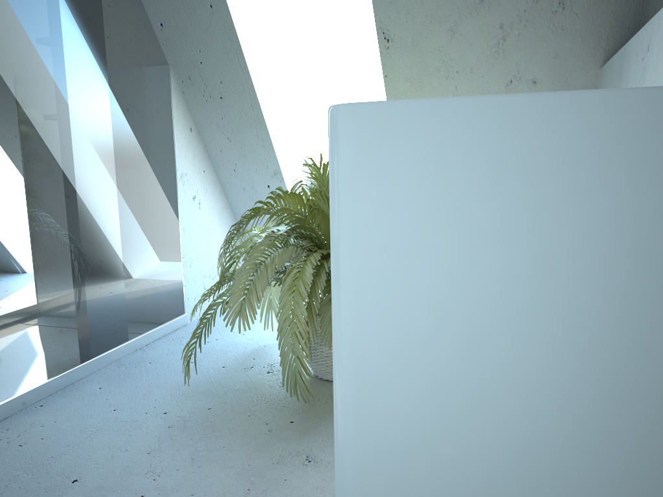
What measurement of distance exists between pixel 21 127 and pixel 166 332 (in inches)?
49.8

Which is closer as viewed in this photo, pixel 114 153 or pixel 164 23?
pixel 114 153

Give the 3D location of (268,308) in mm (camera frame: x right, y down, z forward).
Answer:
(-307, 291, 2792)

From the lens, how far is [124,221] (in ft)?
8.56

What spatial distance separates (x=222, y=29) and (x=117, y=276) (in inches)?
49.1

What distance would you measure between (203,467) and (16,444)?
65cm

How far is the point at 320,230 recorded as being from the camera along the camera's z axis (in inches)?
86.1

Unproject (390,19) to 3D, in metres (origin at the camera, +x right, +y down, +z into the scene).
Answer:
(0.25, -0.99, 2.49)

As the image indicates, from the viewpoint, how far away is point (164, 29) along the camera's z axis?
2.78 metres

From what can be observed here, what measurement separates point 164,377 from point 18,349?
1.83 ft

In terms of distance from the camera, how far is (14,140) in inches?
79.6

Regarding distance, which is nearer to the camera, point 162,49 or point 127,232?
point 127,232

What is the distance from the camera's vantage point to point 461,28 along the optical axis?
2.44 metres

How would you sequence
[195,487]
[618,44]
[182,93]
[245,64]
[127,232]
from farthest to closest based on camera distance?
[182,93], [245,64], [127,232], [618,44], [195,487]

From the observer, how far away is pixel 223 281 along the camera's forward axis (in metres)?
2.10

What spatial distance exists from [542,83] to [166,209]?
189 centimetres

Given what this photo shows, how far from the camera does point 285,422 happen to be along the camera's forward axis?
1936mm

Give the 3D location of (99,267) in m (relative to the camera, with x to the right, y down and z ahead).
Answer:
(-0.99, 0.08, 2.46)

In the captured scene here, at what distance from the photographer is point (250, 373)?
2.38m

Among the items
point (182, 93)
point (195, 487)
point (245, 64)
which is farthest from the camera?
point (182, 93)

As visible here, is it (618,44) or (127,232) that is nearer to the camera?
(618,44)

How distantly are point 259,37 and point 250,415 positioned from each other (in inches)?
75.4

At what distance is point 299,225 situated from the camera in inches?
86.0
